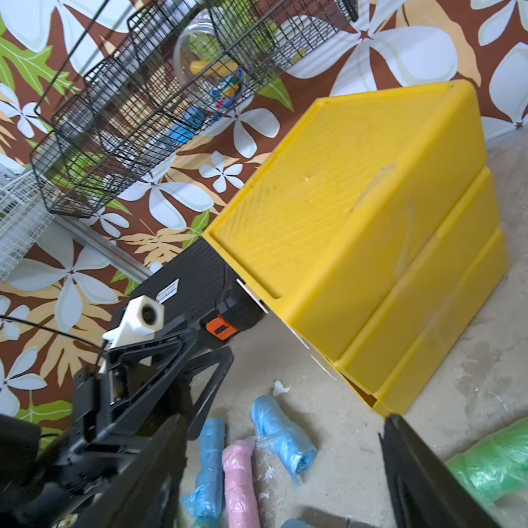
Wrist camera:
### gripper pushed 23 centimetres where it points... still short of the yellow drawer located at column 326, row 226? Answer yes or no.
no

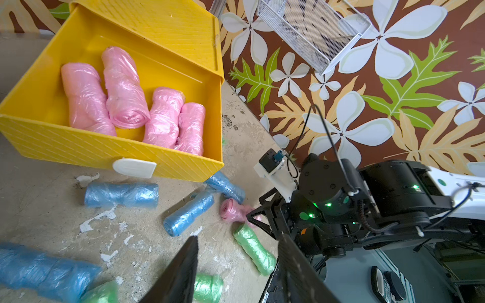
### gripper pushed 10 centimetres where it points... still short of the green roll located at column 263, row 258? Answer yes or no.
yes

